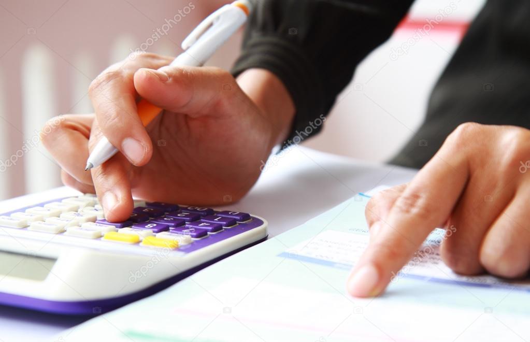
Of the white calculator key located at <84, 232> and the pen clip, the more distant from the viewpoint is the pen clip.
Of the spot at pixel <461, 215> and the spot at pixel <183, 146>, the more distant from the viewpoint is the spot at pixel <183, 146>.
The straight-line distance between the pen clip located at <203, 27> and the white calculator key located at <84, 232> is 159 millimetres.
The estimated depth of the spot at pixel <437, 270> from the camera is 346 millimetres.
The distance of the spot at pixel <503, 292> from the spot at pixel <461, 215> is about 37 millimetres.
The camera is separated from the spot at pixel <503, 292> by 327 millimetres.
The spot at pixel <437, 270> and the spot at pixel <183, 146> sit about 183 millimetres from each other.
